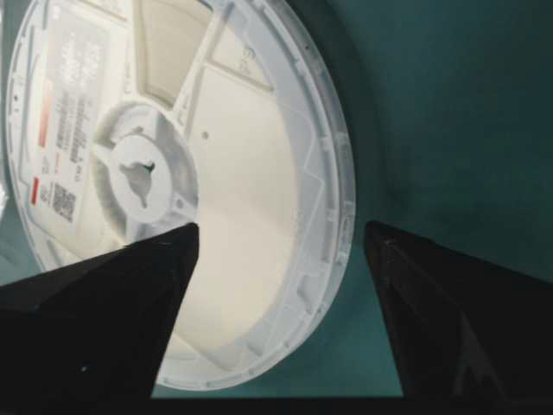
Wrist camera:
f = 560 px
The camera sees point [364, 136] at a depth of 17 centimeters.
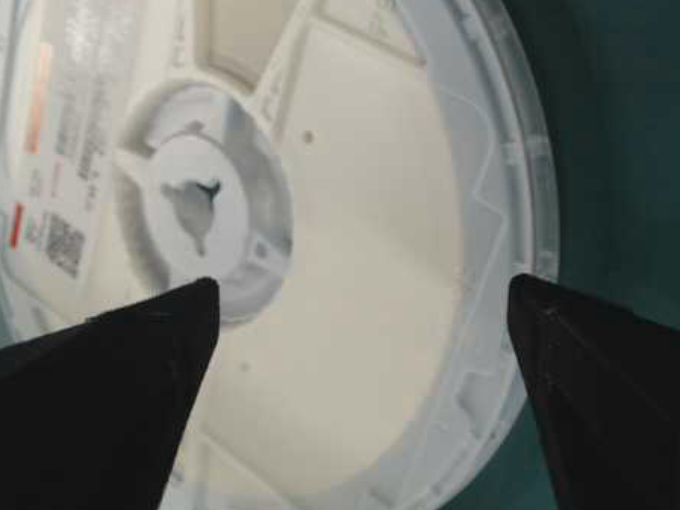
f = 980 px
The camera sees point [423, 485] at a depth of 21 centimeters.
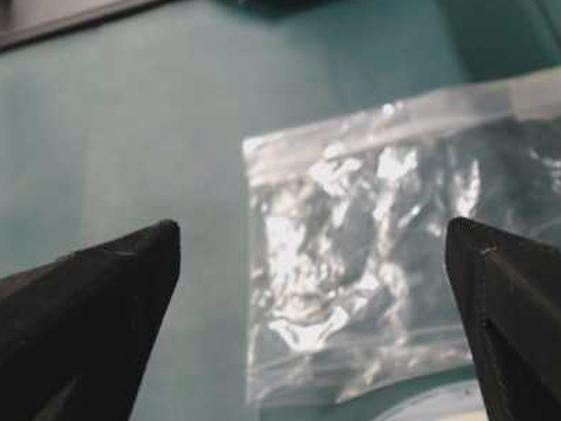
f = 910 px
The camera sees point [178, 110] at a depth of 66 centimeters.
